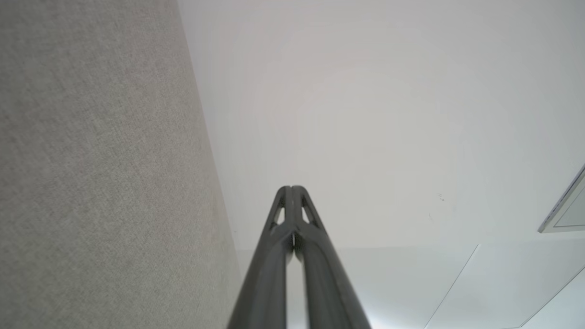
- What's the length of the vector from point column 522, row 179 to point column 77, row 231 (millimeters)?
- about 869 mm
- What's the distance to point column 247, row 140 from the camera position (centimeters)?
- about 58.2 cm
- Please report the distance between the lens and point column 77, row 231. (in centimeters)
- about 15.3 cm
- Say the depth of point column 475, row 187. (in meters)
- about 0.614 m
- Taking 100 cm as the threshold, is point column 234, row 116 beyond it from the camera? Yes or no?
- no
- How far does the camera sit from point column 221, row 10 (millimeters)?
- about 443 mm
